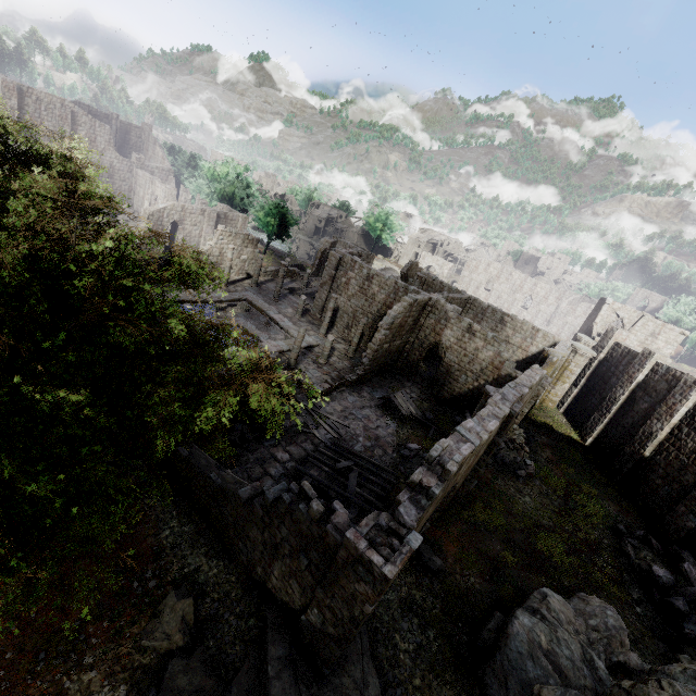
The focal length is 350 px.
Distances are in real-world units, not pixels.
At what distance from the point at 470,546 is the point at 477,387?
12.7 m

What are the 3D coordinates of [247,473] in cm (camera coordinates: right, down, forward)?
(-443, 553, 1531)

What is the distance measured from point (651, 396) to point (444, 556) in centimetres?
1979

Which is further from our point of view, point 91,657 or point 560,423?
point 560,423

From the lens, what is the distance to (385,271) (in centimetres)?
6862

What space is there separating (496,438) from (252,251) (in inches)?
1215

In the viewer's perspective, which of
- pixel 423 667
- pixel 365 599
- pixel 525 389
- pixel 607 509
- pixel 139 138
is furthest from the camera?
pixel 139 138

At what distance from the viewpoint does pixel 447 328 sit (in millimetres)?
26844

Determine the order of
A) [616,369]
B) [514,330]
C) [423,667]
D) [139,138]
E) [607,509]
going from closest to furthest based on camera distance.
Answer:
[423,667] → [607,509] → [616,369] → [514,330] → [139,138]

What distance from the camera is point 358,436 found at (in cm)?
2023

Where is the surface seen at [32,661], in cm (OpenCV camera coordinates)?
(-787, 781, 866)

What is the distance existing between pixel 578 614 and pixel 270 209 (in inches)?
2172

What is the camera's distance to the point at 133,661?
30.4 feet

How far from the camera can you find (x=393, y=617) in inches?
474

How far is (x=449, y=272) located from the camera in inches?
3078

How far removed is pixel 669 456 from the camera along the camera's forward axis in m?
21.2

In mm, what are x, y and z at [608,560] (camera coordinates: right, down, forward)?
(12688, 10357, 16953)

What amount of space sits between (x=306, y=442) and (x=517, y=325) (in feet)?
78.8

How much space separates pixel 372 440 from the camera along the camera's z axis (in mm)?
20328

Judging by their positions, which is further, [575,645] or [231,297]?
[231,297]

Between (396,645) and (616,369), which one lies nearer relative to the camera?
(396,645)

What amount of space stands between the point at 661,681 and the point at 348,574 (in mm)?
8226

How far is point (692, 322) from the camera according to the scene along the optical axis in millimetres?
63500
